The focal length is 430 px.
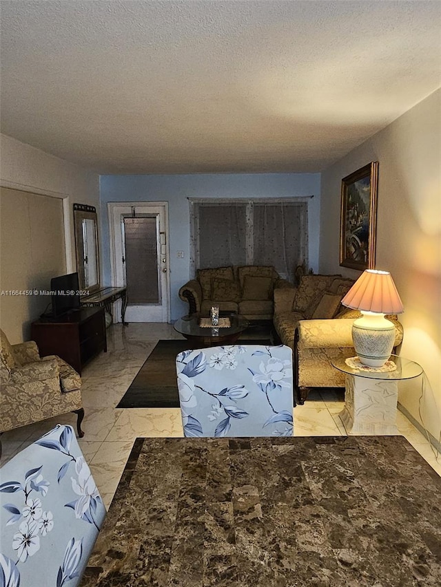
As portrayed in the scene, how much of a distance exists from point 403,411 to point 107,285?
16.3 ft

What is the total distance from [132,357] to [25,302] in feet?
4.67

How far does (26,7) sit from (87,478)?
5.85 feet

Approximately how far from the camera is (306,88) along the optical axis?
8.86ft

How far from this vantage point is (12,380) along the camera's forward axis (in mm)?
2830

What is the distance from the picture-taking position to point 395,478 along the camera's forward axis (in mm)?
1219

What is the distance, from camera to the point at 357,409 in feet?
10.5

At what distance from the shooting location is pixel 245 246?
22.6 ft

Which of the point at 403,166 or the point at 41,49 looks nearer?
the point at 41,49

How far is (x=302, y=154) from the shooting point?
16.6ft

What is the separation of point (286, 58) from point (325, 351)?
2.38m

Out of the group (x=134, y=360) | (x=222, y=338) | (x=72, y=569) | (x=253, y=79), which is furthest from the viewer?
(x=134, y=360)

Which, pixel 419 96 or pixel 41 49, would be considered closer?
pixel 41 49

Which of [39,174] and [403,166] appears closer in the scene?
[403,166]

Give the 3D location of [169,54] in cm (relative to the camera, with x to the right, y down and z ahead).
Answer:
(-26, -121, 216)

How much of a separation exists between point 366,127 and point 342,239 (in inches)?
70.9

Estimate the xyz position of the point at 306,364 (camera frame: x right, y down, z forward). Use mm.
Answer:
(750, 620, 3738)

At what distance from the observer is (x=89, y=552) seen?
1.02 metres

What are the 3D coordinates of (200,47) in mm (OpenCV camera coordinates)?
(-98, -1194, 2070)

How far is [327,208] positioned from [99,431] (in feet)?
14.8

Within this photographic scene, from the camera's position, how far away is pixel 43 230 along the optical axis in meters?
4.70

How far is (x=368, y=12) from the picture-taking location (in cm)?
176

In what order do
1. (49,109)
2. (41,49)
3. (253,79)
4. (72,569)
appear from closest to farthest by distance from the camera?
1. (72,569)
2. (41,49)
3. (253,79)
4. (49,109)
